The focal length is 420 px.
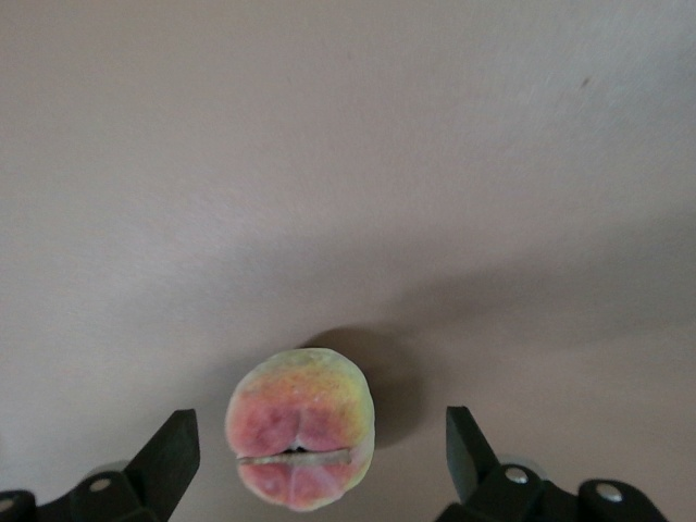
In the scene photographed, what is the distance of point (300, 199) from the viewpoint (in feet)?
0.76

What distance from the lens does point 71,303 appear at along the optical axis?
0.28 meters

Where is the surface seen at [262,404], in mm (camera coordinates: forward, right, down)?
(197, -41, 66)

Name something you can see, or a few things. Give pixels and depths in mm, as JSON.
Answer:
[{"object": "peach", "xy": [299, 429], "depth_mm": 193}]

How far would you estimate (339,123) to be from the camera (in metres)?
0.22

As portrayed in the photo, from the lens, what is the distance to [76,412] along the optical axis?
0.30 meters

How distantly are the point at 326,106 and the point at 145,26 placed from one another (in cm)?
11.2

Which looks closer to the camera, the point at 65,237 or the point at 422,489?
the point at 422,489

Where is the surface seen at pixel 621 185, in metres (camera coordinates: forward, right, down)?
(0.194, 0.126, -0.036)

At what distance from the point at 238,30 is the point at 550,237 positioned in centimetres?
19.3

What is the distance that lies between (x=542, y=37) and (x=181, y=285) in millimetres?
234

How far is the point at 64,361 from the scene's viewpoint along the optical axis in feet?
0.95

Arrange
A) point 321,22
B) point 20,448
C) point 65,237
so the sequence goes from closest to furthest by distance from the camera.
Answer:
point 321,22, point 65,237, point 20,448

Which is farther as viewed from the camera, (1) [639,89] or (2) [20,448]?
(2) [20,448]

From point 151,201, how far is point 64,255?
0.258 feet

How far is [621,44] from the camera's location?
0.18 meters

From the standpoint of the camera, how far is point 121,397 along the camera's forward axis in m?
0.28

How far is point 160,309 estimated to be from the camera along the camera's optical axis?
0.868 ft
